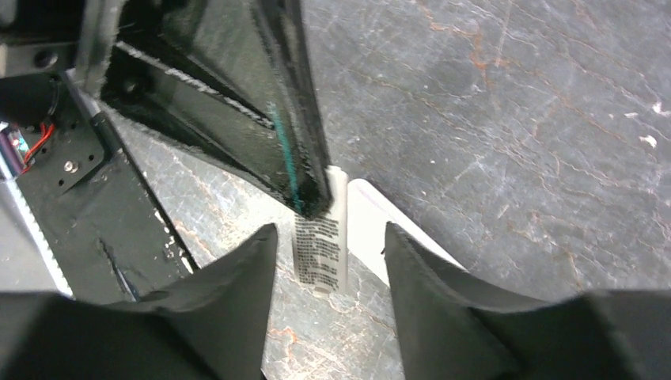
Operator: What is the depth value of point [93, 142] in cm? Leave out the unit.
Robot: 32.8
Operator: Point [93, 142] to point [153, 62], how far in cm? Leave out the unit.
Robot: 28.8
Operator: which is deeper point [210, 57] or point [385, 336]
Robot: point [385, 336]
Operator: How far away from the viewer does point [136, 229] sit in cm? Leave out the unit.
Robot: 31.9
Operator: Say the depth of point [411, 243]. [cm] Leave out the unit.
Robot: 11.6
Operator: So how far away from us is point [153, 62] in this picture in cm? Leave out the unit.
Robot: 10.2
